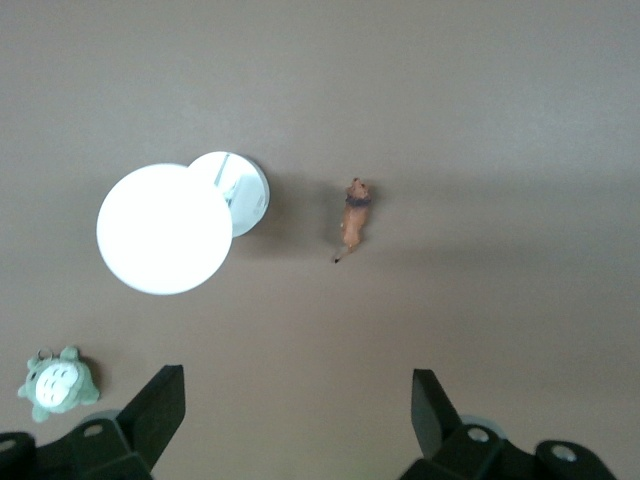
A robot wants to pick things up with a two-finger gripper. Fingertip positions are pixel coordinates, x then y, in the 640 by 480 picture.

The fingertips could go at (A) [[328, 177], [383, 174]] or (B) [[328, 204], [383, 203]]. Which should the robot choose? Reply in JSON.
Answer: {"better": "B", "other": "slips"}

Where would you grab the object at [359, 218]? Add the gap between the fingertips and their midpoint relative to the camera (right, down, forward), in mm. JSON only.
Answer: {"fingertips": [[336, 211], [372, 215]], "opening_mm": 50, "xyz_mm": [43, -42, 526]}

